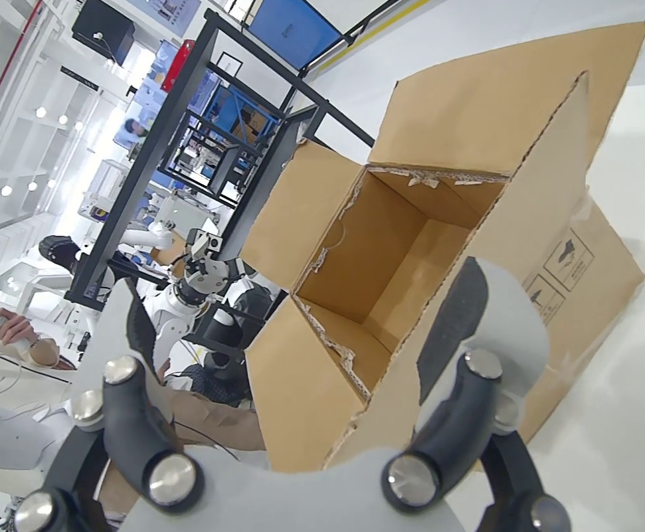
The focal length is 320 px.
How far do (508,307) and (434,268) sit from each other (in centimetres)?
42.0

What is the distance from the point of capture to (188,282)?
56.6cm

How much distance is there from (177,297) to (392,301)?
0.392 meters

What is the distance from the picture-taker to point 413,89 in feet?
1.320

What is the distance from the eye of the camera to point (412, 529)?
5.4 centimetres

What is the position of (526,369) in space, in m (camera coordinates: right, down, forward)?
(0.048, 0.025, 0.079)

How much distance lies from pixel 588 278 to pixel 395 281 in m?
0.305

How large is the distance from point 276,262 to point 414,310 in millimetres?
222

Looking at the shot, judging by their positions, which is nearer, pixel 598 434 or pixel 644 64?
pixel 598 434

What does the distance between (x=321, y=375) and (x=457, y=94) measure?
1.078 ft

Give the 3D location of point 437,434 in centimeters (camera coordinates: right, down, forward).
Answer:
(2.3, 3.4, 6.8)

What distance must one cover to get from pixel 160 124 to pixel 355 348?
2.207 feet

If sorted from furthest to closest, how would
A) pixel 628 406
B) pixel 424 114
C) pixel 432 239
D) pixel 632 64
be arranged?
pixel 432 239
pixel 424 114
pixel 628 406
pixel 632 64

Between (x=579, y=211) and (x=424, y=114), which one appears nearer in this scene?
(x=579, y=211)

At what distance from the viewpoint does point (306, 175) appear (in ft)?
1.643

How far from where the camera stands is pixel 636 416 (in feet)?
0.863

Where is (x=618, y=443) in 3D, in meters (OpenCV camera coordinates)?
(0.244, 0.147, 0.266)

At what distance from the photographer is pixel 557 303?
244 mm

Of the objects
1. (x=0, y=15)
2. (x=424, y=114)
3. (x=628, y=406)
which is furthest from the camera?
(x=0, y=15)

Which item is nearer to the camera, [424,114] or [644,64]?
[424,114]

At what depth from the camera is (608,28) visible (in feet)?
0.684

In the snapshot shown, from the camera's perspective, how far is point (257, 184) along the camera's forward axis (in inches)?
41.84

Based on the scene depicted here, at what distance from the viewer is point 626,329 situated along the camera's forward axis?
11.40 inches
